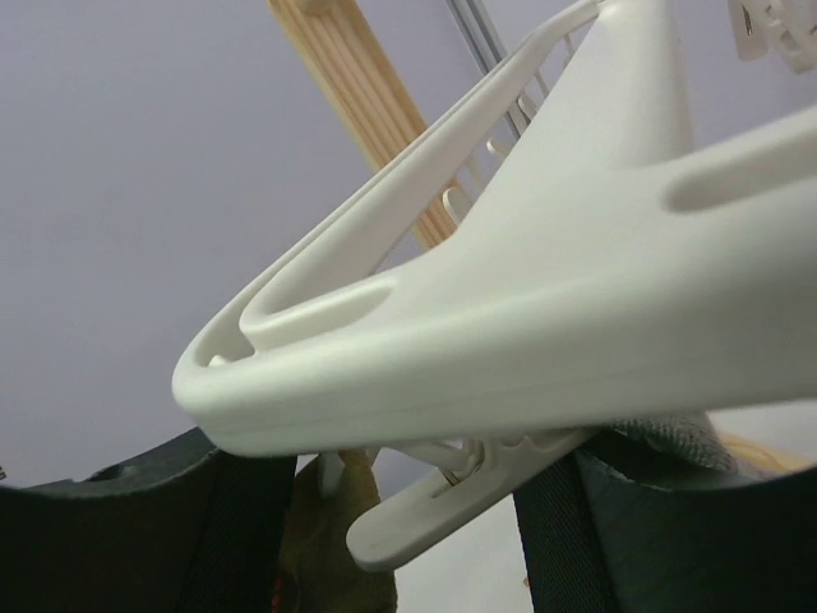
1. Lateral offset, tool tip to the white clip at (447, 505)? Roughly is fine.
1 cm to the right
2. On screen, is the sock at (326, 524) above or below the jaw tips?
below
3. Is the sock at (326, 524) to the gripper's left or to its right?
left
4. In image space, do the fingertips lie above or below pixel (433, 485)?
above
